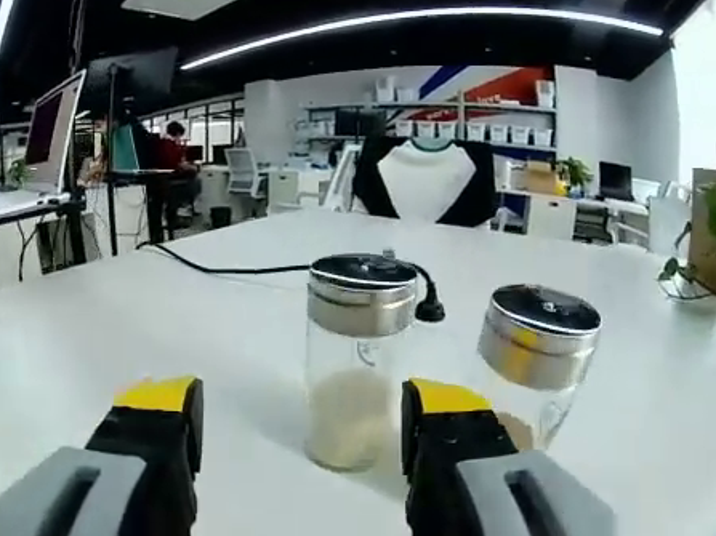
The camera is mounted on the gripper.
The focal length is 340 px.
> Looking at this photo, is point (271, 384) farther from the camera than point (239, 234)? Return a boolean.
false
> Not the pixel distance, the real one: how far is point (271, 384) from point (369, 333)? Answer in millimetres. Leave out the unit.
145
> How far does the camera sit from point (369, 333)? Answer in millimetres. Leave out the unit.
150
> what depth is point (564, 63) at
Answer in millimetres. Leave out the unit.
3533
> Where along the depth axis is point (498, 76), counting from the camera? Answer in millimetres. Leave out the unit.
4159
> Need depth of point (244, 98) from the camera. Answer in millimetres. Leave out the unit.
5162
> Give the depth of point (402, 152) relative to the camera. Answer in millimetres. Leave out the unit.
1071
> Tell me how far it is between point (239, 234) and point (244, 98). Answer in millimetres. Leave out the unit.
5573
